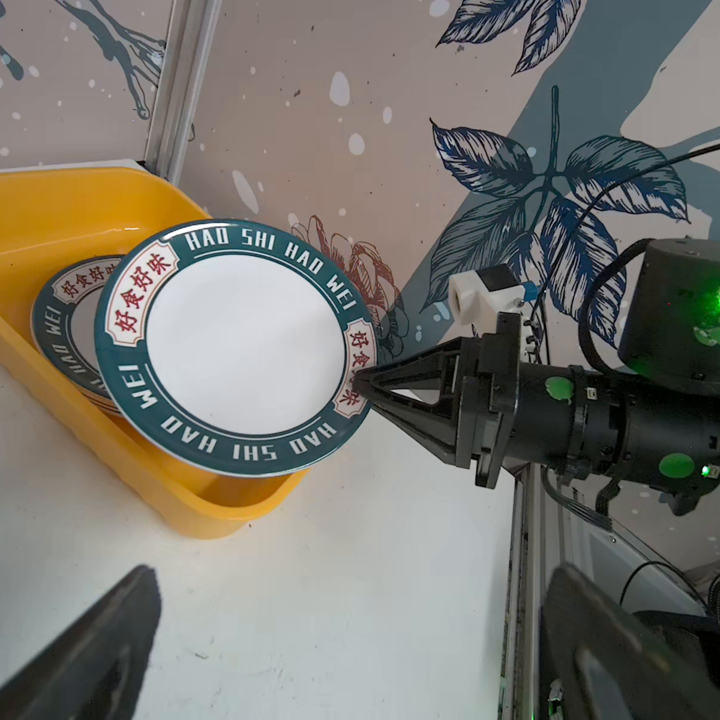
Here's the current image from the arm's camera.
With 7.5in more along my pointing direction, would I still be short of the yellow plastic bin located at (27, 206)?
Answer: Yep.
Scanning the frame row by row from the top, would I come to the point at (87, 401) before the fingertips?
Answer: Yep.
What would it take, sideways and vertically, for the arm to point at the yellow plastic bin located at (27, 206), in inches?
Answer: left 11.6 / up 1.3
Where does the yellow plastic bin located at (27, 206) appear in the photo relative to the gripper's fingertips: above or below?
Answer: Above.
